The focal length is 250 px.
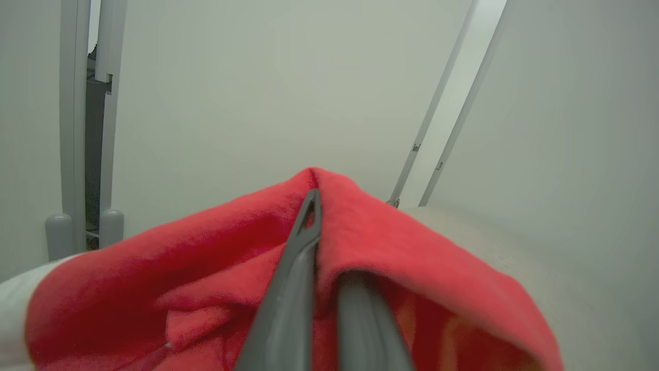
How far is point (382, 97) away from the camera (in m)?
0.867

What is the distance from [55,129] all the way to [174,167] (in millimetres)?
192

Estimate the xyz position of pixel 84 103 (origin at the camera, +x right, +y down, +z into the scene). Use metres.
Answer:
(-0.397, -0.133, 0.395)

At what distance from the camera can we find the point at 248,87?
21.97 inches

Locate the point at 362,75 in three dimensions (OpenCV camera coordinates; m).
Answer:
(0.108, -0.331, 0.763)

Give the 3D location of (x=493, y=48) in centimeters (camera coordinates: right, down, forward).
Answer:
(60.3, -48.9, 87.8)

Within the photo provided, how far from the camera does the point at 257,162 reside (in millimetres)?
652

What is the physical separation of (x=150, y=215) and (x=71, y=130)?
212mm

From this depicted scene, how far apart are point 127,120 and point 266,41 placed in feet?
1.036

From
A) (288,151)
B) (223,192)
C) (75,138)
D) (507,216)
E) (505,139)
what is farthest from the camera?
(505,139)

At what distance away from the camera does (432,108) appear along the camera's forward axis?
1118mm

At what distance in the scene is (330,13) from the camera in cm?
60.7

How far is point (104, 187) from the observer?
45.8 centimetres

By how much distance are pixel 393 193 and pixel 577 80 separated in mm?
748

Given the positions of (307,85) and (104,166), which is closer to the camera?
(104,166)

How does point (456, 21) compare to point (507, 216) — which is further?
point (456, 21)

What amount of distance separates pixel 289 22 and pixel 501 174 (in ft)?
2.643

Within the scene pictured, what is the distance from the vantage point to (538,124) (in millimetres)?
802

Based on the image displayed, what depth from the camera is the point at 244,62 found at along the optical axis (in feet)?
1.736

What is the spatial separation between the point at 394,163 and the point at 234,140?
73.2 cm

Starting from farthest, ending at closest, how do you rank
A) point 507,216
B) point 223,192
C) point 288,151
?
1. point 507,216
2. point 288,151
3. point 223,192

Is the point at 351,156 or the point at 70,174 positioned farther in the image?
the point at 351,156

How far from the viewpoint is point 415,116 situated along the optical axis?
1059 millimetres
